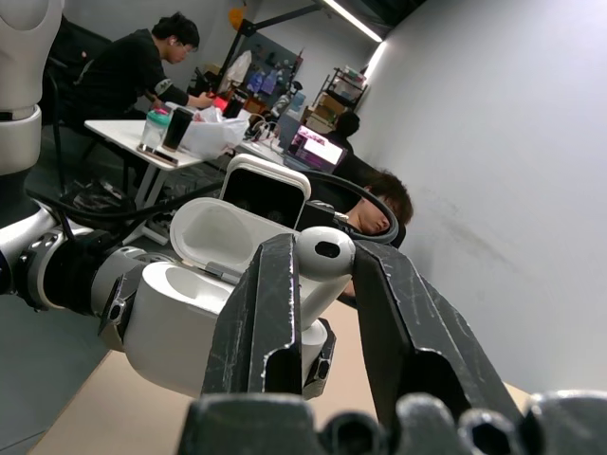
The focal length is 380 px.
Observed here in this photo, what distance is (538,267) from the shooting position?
93.9 centimetres

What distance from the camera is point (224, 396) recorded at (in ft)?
0.153

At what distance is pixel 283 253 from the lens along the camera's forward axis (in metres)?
0.079

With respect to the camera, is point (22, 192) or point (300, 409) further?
point (22, 192)

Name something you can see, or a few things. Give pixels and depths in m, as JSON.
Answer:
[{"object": "glossy white stemmed earbud", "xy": [322, 258], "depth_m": 0.096}]

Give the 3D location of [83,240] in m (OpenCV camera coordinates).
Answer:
(-0.163, 0.010, 0.279)

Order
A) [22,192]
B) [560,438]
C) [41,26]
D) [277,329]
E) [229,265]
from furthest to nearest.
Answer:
[22,192] → [41,26] → [229,265] → [277,329] → [560,438]

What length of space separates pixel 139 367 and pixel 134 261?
146mm

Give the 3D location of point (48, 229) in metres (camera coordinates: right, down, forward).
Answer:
(-0.195, 0.002, 0.287)

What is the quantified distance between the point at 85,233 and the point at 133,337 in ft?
0.622

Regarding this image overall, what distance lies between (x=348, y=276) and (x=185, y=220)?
95 mm

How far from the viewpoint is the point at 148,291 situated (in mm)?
128

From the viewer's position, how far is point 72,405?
28.4 cm

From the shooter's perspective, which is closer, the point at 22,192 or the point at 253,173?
the point at 253,173

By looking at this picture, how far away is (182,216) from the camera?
0.168 metres

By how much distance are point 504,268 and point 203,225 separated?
1.069 m

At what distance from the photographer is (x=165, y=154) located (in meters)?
1.677

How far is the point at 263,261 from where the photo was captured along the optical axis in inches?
3.03
